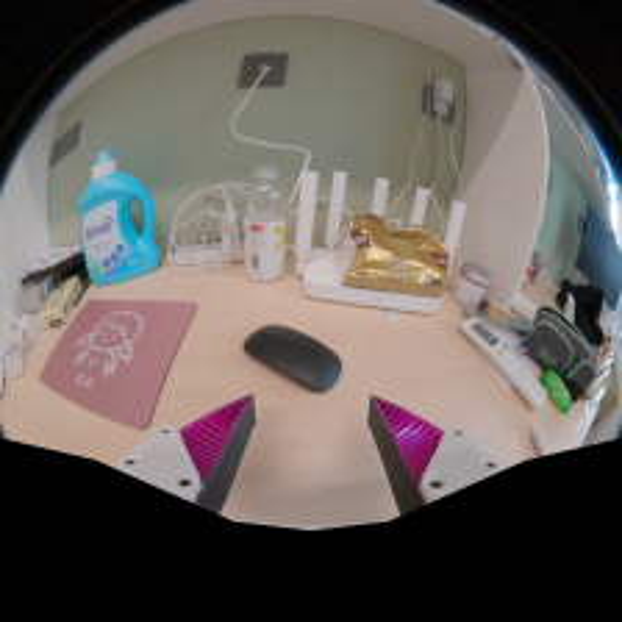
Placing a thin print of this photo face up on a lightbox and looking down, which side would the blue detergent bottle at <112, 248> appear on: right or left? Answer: left
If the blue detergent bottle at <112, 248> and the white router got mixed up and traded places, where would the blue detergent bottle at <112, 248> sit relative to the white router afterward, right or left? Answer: right
